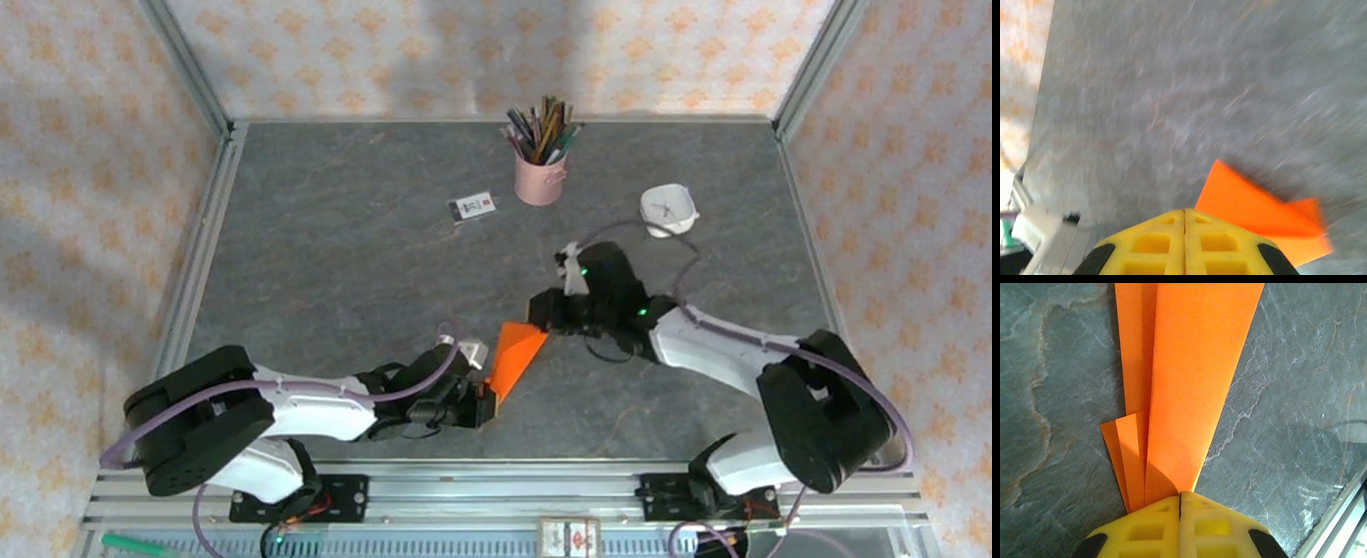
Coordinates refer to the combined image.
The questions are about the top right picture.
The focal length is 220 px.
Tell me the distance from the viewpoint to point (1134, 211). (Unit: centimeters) ~24.5 centimeters
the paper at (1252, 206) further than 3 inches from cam yes
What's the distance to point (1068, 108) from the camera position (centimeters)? ~39.4 centimeters
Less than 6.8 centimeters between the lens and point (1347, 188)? no
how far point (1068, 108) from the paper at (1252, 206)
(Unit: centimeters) ~36.8 centimeters
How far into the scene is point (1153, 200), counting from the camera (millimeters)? ~226 millimeters
